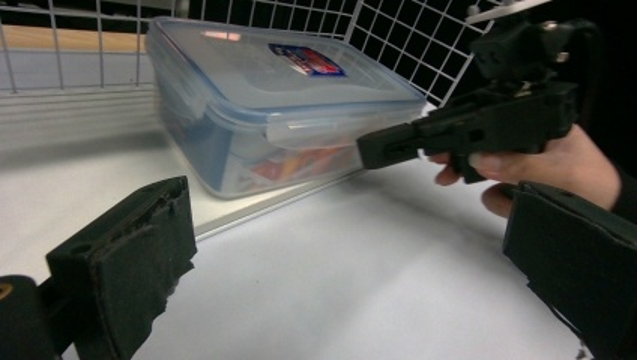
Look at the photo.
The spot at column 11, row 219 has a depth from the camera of 153 mm.
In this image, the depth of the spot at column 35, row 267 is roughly 140 mm.
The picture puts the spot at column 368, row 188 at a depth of 297 mm.
